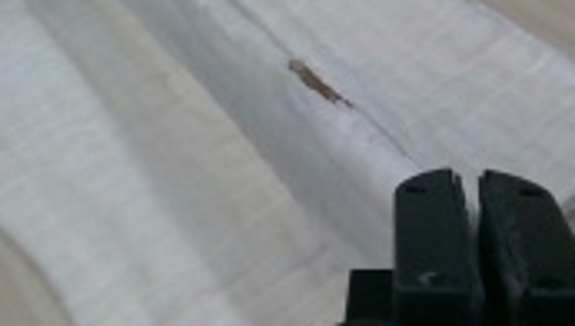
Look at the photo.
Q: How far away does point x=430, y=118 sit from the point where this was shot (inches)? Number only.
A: 8.3
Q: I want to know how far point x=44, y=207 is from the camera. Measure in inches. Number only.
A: 8.7
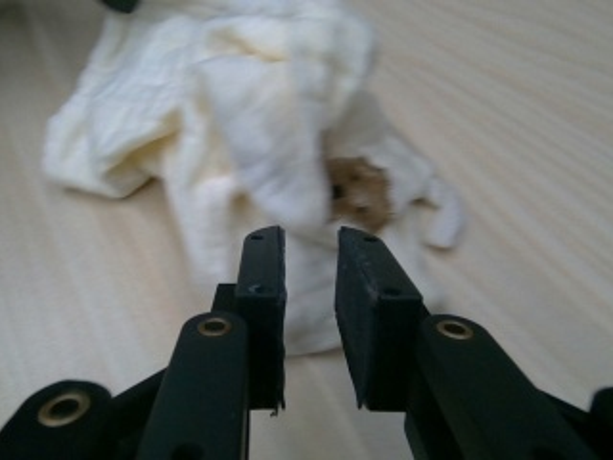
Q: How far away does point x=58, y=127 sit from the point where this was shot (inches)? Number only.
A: 6.8
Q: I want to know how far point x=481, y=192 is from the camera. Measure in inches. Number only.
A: 6.9
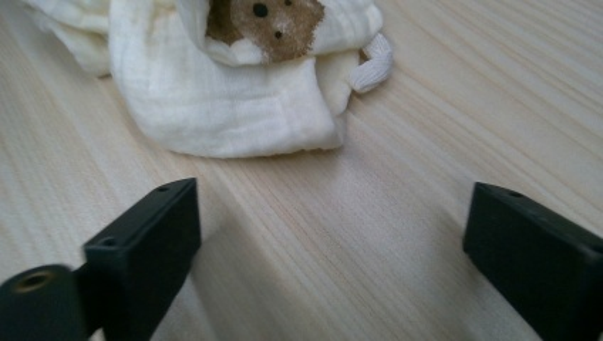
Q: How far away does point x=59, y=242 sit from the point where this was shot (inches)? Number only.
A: 4.1
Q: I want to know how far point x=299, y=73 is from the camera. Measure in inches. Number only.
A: 4.2
